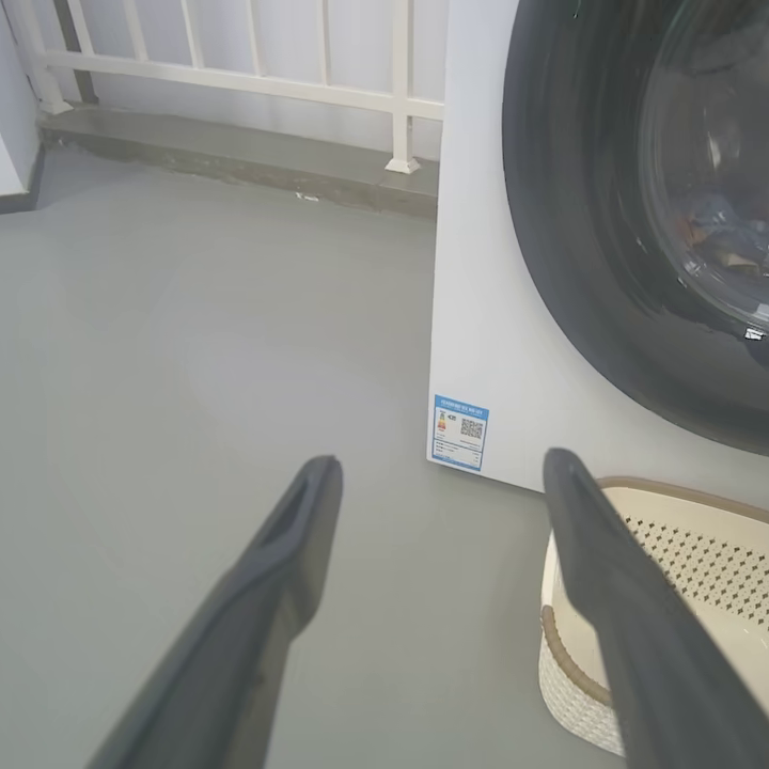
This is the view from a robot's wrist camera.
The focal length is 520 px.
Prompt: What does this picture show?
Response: A gripper's two dark fingers reach over a grey floor beside a white front-loading washing machine, with a cream basket in front of it and a white railing behind.

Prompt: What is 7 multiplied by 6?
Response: 42

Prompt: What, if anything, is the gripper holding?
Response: Nothing

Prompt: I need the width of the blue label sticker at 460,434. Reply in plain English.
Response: Best guess: 6.7 cm.

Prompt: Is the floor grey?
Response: Yes, it is grey.

